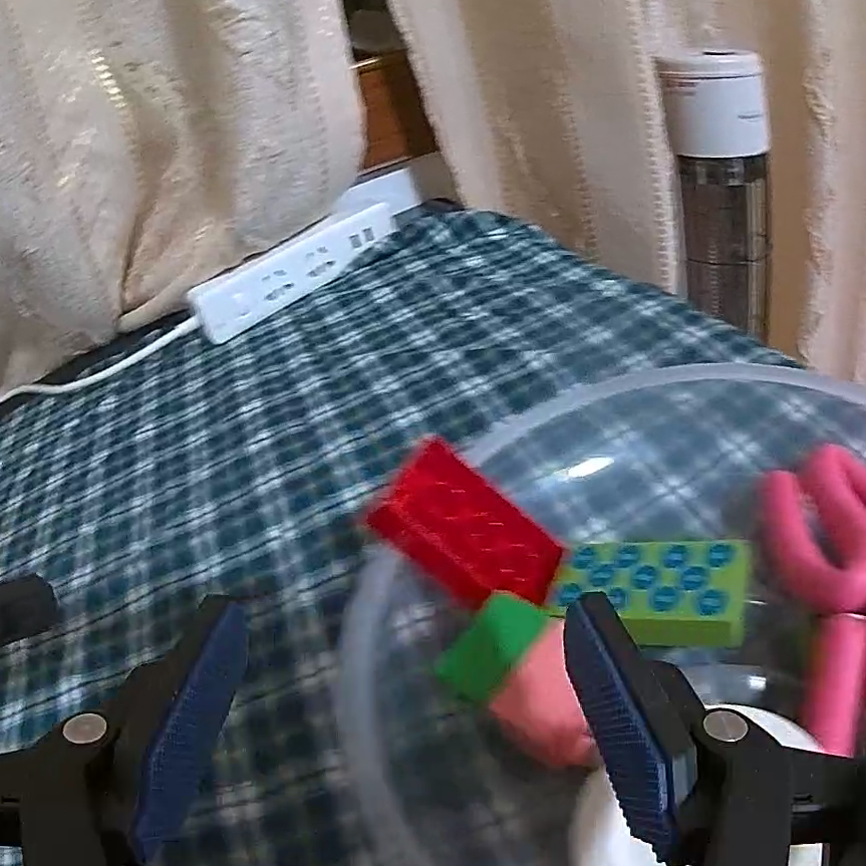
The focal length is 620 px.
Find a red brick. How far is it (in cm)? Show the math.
Position in the image: (467, 530)
Endpoints: (395, 476), (546, 598)
Apparent span = √((546 − 395)² + (598 − 476)²) = 194 px
Actual span ≈ 6.3 cm
Depth = focal length × actual span ÷ apparent span = 620 × 6.3 ÷ 194 = 20.1 cm
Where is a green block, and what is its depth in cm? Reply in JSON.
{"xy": [492, 650], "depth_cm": 16.1}
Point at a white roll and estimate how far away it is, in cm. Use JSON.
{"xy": [617, 861], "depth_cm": 11.4}
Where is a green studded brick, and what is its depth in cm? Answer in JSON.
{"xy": [657, 590], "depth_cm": 16.8}
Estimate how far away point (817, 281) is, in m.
0.701
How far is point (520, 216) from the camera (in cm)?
59.8
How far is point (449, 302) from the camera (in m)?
0.406
